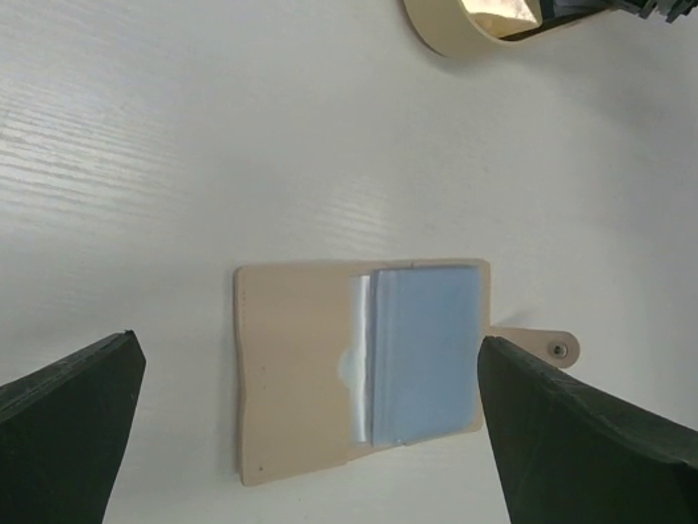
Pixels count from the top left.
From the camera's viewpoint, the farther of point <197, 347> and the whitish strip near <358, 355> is the whitish strip near <358, 355>.
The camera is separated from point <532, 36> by 32.6 cm.
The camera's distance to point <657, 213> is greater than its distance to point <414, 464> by 10.9 cm.
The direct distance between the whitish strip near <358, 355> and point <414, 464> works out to 8.1 cm.
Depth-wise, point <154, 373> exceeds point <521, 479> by 13.5 cm.
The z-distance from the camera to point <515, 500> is 12.0 cm.
